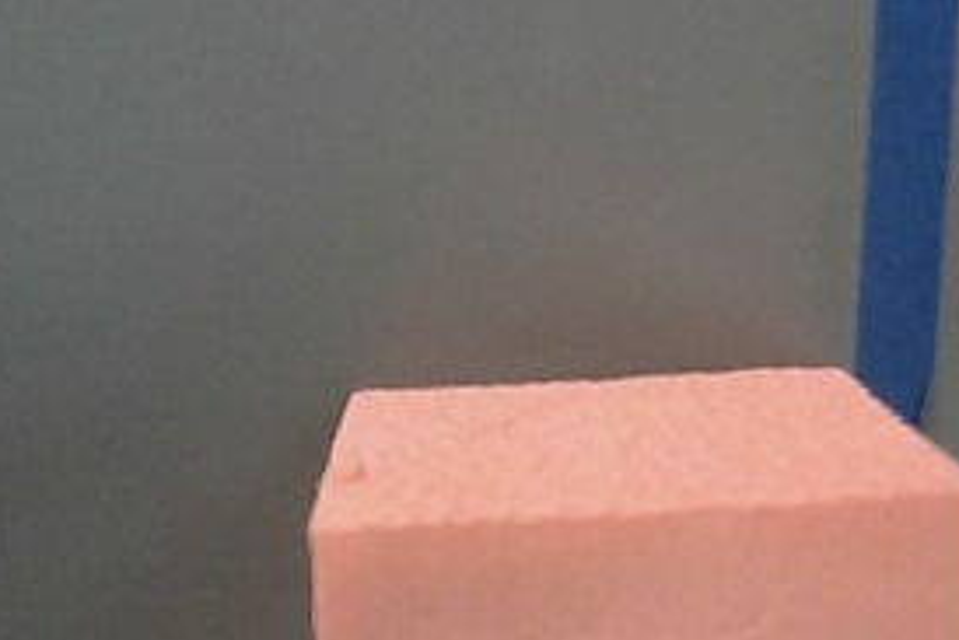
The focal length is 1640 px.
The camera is 19.5 centimetres above the table.
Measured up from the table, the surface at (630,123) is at 0.0 centimetres.
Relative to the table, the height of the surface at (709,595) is 6.1 centimetres.
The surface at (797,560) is 6.0 centimetres above the table.
